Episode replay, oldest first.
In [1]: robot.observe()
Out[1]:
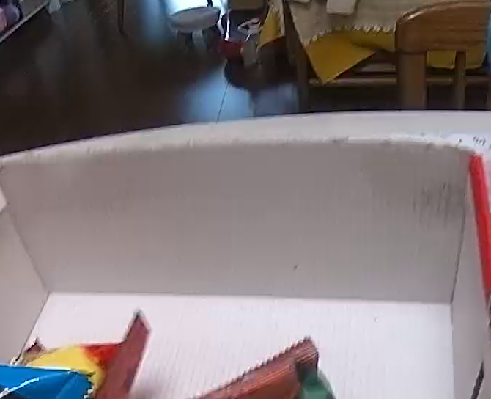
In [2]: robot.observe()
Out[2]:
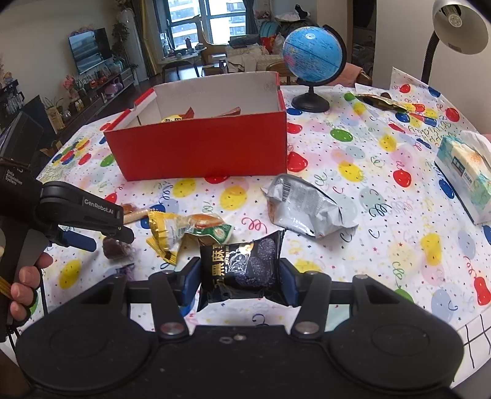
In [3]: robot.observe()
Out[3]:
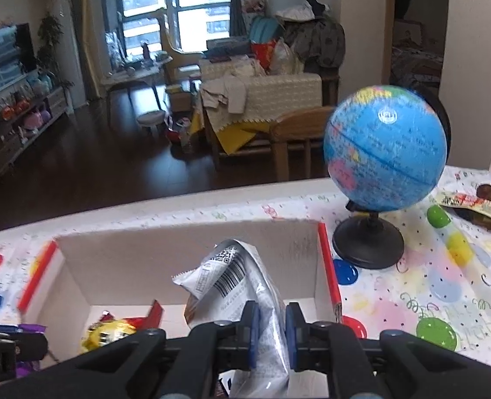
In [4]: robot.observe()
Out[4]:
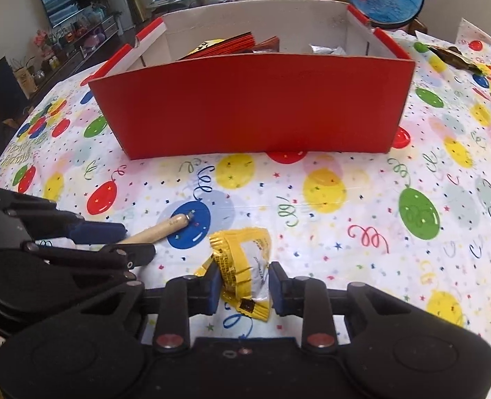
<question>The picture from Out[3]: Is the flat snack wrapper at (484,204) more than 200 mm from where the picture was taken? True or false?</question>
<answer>True</answer>
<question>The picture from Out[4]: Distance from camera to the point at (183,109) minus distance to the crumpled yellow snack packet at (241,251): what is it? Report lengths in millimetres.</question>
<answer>72</answer>
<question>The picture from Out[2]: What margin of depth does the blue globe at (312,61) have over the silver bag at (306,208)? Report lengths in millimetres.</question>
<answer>115</answer>
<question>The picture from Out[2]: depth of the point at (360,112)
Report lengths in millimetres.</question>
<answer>449</answer>
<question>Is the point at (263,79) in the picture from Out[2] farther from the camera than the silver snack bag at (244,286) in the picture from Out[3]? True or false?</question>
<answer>True</answer>
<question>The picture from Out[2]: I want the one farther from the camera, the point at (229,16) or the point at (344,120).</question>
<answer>point at (229,16)</answer>
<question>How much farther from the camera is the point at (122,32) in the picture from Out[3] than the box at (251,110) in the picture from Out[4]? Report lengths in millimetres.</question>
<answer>3904</answer>
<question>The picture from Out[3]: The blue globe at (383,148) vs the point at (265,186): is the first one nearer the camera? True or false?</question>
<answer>True</answer>
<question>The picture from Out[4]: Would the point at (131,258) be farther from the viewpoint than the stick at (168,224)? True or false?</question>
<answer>False</answer>
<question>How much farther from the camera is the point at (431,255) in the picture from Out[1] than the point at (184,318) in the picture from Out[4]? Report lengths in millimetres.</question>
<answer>218</answer>
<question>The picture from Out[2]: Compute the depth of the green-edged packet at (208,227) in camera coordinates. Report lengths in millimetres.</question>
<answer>248</answer>
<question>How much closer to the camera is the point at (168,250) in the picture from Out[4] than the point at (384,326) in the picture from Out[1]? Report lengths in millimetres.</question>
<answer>100</answer>
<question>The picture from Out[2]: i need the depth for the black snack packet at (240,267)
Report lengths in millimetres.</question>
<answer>127</answer>
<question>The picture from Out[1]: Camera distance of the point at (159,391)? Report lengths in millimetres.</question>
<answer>288</answer>
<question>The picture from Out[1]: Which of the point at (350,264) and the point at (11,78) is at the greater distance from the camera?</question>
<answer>point at (11,78)</answer>
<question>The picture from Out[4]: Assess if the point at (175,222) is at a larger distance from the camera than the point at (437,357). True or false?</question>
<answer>True</answer>
